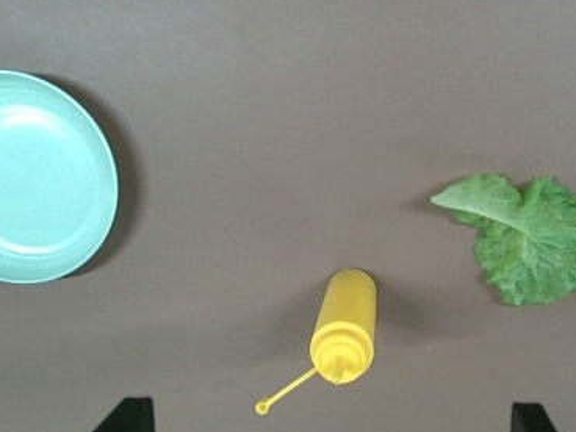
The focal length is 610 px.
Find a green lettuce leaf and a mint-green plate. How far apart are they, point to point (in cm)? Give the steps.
Green lettuce leaf: pixel (539, 246), depth ≈ 55.2 cm
Mint-green plate: pixel (10, 169), depth ≈ 56.7 cm
Gap in the image plane ≈ 49.9 cm
Depth gap = 56.7 − 55.2 = 1.5 cm
Straight-line distance = √(gap in the image plane² + depth gap²) = √(49.9² + 1.5²) = 49.9 cm
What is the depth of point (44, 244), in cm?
58.0
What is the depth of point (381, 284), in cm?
58.5
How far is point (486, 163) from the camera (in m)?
0.558
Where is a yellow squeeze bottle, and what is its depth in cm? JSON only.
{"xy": [345, 329], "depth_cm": 44.9}
